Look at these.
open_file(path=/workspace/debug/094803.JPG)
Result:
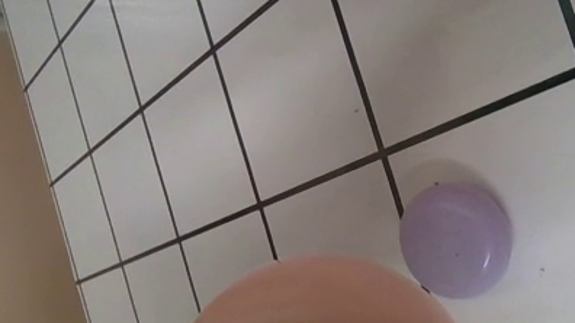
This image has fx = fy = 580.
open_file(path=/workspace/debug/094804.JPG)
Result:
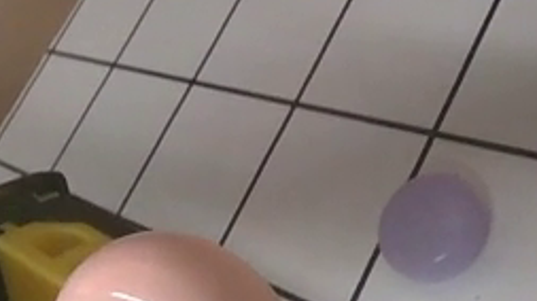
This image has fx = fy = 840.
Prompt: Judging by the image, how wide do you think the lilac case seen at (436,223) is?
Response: around 49mm

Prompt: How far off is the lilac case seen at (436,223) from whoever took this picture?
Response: around 359mm

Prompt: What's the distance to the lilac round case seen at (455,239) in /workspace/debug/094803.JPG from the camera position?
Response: around 233mm

